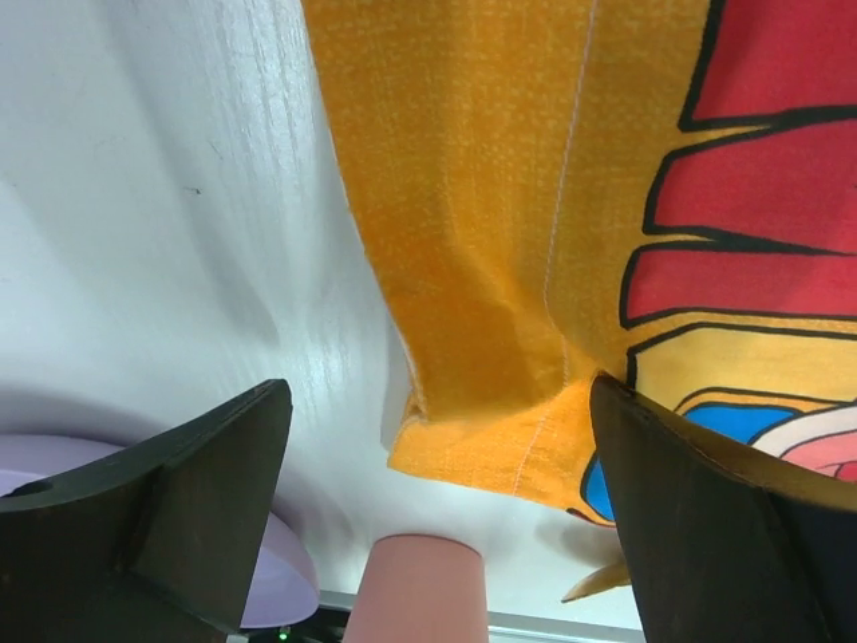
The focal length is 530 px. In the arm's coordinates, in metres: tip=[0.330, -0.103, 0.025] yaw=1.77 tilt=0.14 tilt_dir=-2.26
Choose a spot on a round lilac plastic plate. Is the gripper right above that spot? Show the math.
Round lilac plastic plate: at (31, 462)
Spot straight below the gripper: (438, 389)
Gap right in the picture ~ -0.149 m
Gap up in the picture ~ -0.046 m
Picture right, in the arm's axes = (cos(yaw), sin(yaw)) = (cos(1.77), sin(1.77)) = (-0.198, 0.980)
Picture up, in the arm's axes = (-sin(yaw), cos(yaw)) = (-0.980, -0.198)
Move = gap right * picture right + gap up * picture up = -0.149 * (-0.198, 0.980) + (-0.046) * (-0.980, -0.198) = (0.075, -0.137) m
Goal = tip + move = (0.330, -0.103) + (0.075, -0.137) = (0.405, -0.240) m
Distance to move = sqrt(0.075**2 + (-0.137)**2) = 0.156 m
Lined up (within 0.02 m)? 0.156 >= 0.02, so no
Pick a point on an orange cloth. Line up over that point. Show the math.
Orange cloth: at (504, 127)
Spot straight below the gripper: (438, 389)
Gap right in the picture ~ 0.013 m
Gap up in the picture ~ 0.075 m
Picture right, in the arm's axes = (cos(yaw), sin(yaw)) = (cos(1.77), sin(1.77)) = (-0.198, 0.980)
Picture up, in the arm's axes = (-sin(yaw), cos(yaw)) = (-0.980, -0.198)
Move = gap right * picture right + gap up * picture up = 0.013 * (-0.198, 0.980) + 0.075 * (-0.980, -0.198) = (-0.076, -0.002) m
Goal = tip + move = (0.330, -0.103) + (-0.076, -0.002) = (0.254, -0.105) m
Distance to move = sqrt((-0.076)**2 + (-0.002)**2) = 0.076 m
Lined up before the move (within 0.02 m)? 0.076 >= 0.02, so no
